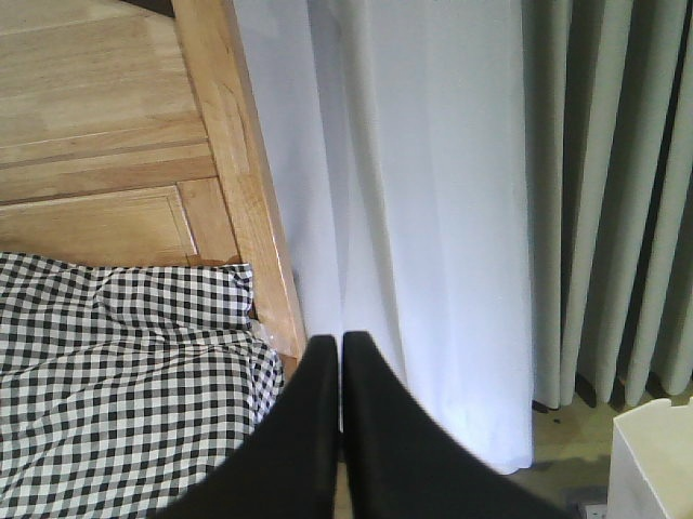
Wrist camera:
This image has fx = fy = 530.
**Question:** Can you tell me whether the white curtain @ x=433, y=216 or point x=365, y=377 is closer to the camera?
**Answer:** point x=365, y=377

